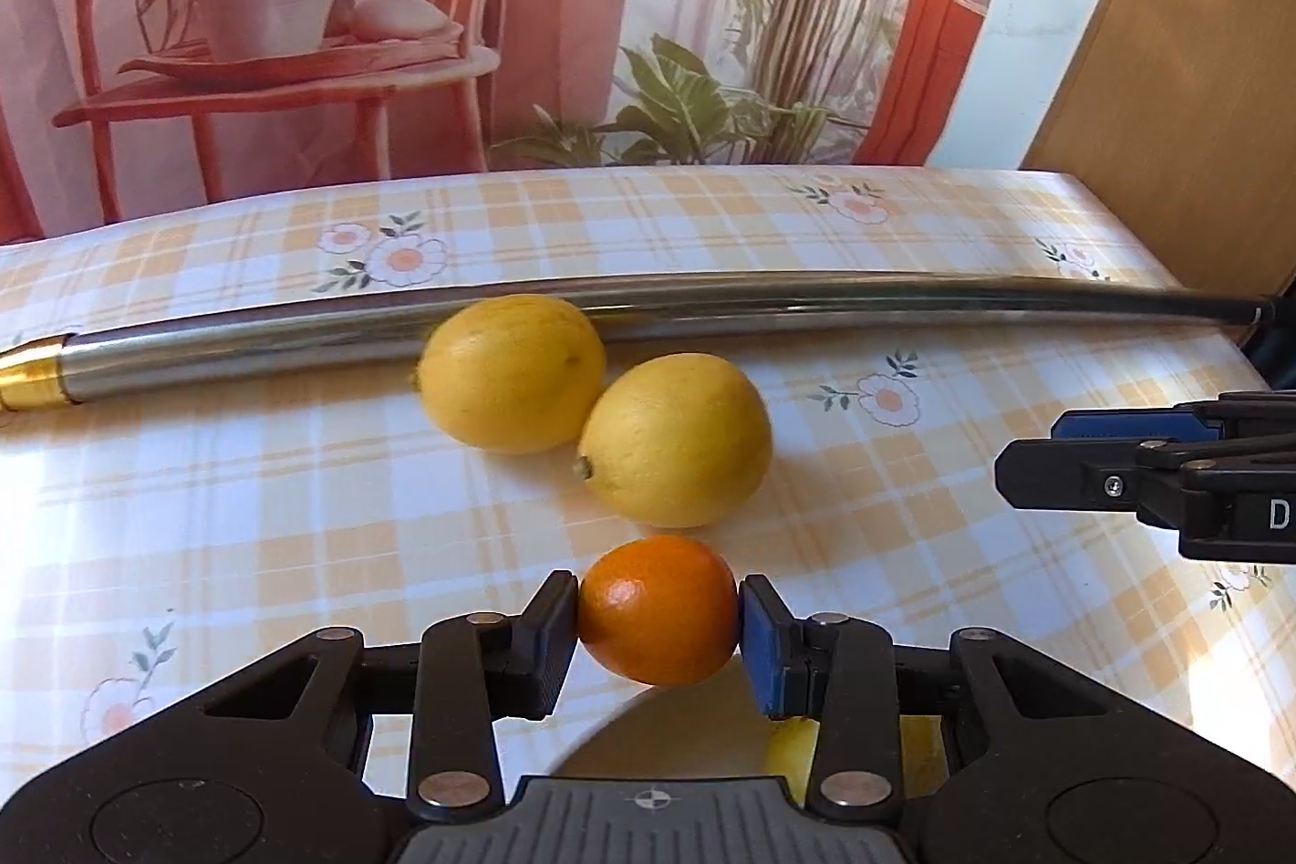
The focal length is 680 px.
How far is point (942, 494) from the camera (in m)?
0.26
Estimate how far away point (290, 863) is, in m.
0.04
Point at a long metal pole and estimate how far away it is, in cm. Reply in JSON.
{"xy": [349, 330], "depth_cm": 23.6}
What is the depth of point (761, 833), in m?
0.05
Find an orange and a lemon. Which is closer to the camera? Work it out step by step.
Orange: at (658, 601), depth ≈ 13.5 cm
Lemon: at (512, 371), depth ≈ 20.6 cm
Depths: 13.5 < 20.6
Closer to the camera: orange
